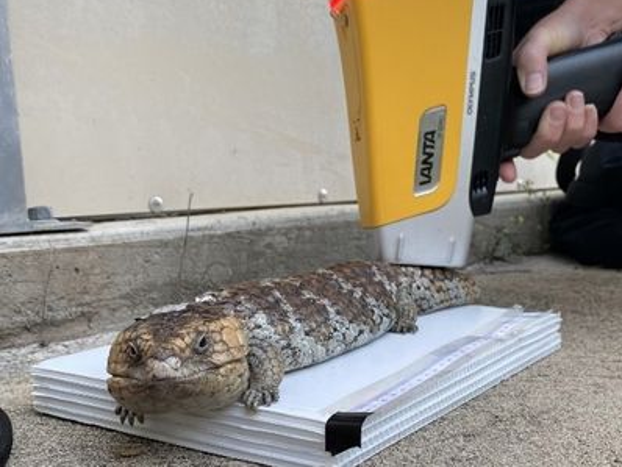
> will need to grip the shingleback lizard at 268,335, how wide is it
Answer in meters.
Somewhere near 0.076 m.
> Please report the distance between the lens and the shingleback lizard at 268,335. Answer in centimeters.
About 80.0 cm.
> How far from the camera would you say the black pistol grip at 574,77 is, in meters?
Somewhere near 0.909 m.
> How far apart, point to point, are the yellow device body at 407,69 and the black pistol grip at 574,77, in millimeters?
Estimated: 124 mm.
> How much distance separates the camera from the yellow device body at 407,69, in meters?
0.901 m.
